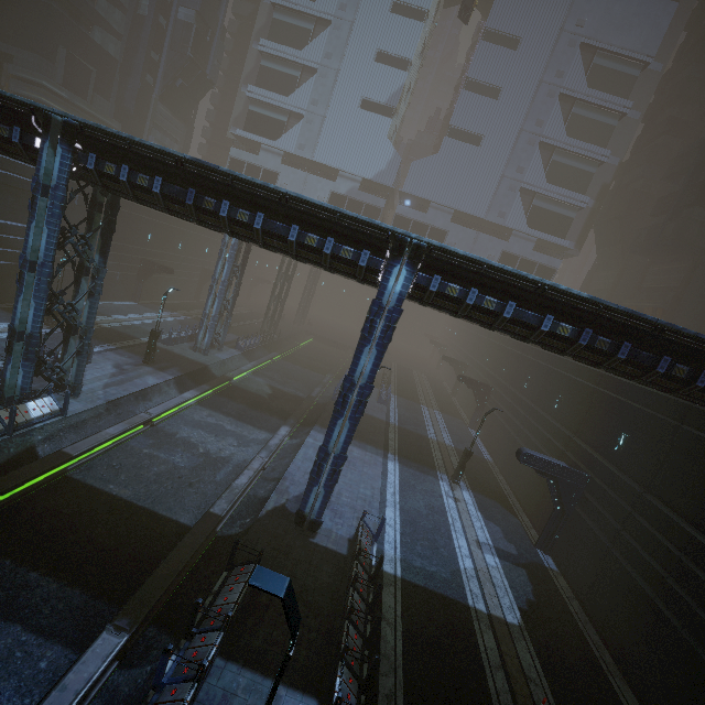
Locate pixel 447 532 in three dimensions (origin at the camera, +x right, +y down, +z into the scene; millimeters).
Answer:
(4764, 9005, 17625)

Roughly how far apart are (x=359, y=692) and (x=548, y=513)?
1590 cm

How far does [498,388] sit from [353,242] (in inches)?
1065

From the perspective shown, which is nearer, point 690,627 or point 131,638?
point 131,638

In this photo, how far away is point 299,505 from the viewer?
1575 centimetres

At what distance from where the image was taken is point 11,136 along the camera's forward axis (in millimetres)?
13266

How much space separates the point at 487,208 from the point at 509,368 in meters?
26.1

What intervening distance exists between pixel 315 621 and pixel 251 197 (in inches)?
550

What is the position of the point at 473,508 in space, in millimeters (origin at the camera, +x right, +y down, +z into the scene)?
(7132, 9217, 20844)

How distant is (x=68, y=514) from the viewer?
41.4 feet

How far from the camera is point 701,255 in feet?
116

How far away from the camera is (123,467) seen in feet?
51.8

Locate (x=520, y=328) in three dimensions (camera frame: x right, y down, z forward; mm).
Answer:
(5916, -834, 12414)

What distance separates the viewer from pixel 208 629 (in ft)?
29.5

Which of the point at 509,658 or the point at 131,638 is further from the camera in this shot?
the point at 509,658

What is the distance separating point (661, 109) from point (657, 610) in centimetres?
6177

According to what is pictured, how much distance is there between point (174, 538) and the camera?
1323 centimetres

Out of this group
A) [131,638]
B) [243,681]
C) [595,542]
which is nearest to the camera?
[243,681]

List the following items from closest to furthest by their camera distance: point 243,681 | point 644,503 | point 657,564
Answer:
1. point 243,681
2. point 657,564
3. point 644,503

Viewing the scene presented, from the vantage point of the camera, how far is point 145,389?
21219mm

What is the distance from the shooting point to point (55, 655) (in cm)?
880

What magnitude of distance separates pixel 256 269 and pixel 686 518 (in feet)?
221
